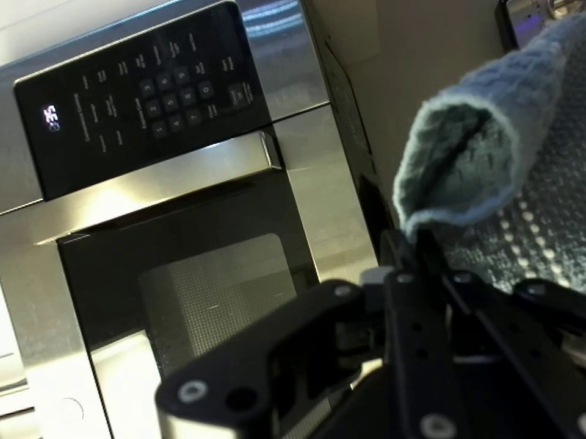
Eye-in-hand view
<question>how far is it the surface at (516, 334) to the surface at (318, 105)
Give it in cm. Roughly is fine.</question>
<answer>My estimate is 35 centimetres.</answer>
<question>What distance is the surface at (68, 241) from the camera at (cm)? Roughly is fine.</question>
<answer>Estimated at 47 centimetres.</answer>
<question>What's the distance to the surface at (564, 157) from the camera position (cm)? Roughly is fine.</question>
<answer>Roughly 15 centimetres.</answer>
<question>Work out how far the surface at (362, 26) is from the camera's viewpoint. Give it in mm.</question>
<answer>I'd estimate 649 millimetres.</answer>
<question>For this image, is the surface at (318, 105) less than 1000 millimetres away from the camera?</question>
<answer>yes</answer>
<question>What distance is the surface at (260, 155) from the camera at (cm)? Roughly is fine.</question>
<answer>Maybe 39 centimetres.</answer>
